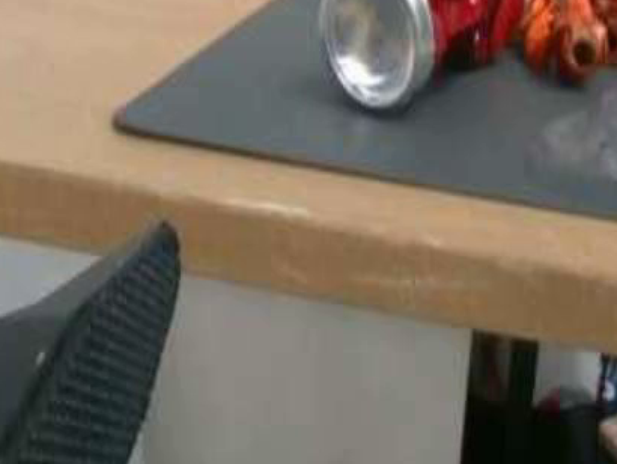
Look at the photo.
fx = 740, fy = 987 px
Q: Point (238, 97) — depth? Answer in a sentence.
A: Relative to the camera, point (238, 97) sits at a depth of 31.0 centimeters.
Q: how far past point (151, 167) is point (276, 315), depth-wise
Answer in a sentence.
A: Subtracting the depth of point (151, 167) from that of point (276, 315) gives 75.3 centimeters.
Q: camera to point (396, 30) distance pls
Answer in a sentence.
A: The distance from the camera to point (396, 30) is 28.5 centimeters.
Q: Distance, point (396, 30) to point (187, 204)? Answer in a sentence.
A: The distance from point (396, 30) to point (187, 204) is 10.0 centimeters.
